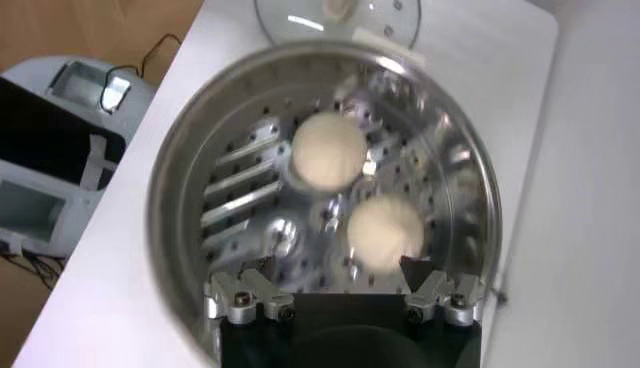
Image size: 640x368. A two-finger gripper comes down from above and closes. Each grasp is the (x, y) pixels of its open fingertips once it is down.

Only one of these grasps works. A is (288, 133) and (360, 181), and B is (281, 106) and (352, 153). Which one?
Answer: A

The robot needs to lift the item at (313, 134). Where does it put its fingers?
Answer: [[290, 130], [364, 176]]

